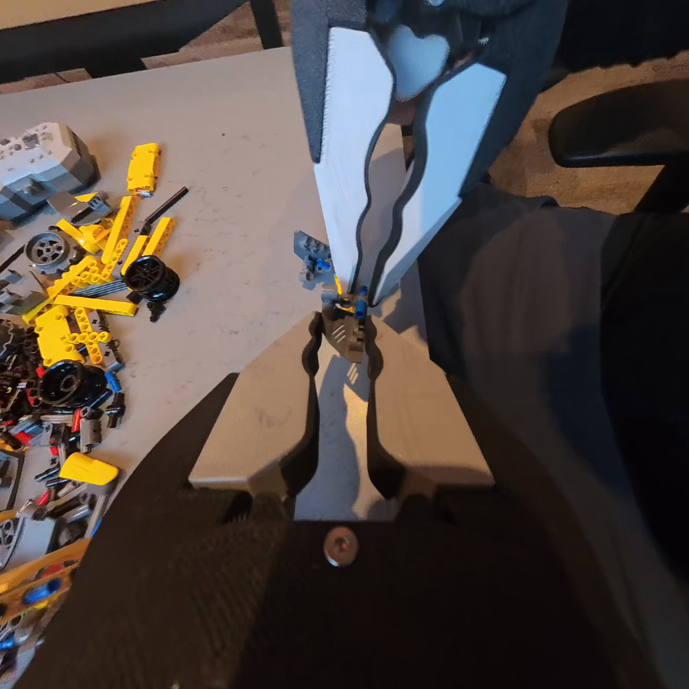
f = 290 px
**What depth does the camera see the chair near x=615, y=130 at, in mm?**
Around 273 millimetres

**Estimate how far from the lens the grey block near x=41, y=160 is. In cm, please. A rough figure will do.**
Around 25 centimetres

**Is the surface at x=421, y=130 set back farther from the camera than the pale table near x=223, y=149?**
No

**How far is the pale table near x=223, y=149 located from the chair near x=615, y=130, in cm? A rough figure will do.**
Around 37 centimetres

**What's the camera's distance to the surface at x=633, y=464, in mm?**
Around 211 millimetres

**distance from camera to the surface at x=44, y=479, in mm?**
Around 188 millimetres

